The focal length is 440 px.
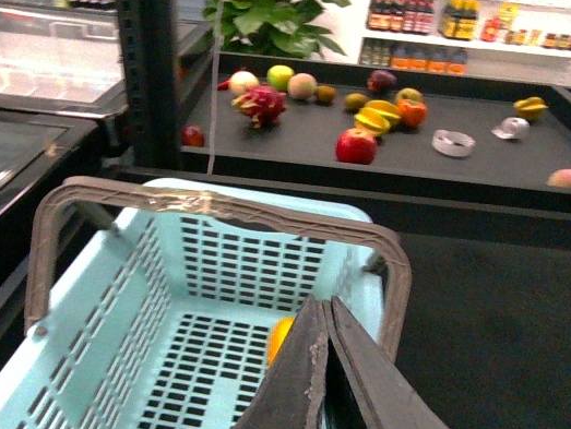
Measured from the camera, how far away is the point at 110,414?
1.481ft

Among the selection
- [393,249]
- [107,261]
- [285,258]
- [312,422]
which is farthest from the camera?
[285,258]

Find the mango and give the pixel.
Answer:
(277, 337)

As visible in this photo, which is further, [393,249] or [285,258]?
[285,258]

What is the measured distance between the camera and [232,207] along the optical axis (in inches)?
12.28

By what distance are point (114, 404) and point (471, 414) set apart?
0.43m

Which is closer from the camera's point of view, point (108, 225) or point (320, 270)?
point (108, 225)

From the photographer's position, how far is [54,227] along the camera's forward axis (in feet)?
1.10

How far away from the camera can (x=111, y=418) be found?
454 mm

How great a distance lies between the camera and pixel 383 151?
44.67 inches

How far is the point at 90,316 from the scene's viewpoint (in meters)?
0.41

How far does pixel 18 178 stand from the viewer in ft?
1.98

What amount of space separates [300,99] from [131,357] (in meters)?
1.04

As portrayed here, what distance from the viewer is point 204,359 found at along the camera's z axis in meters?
0.56

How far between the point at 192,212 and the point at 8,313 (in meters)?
0.35

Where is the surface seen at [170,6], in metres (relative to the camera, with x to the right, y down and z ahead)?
(-0.185, -0.336, 0.705)

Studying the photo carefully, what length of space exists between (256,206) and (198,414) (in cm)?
31.3

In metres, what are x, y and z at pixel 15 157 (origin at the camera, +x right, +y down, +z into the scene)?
(-0.409, -0.086, 0.650)
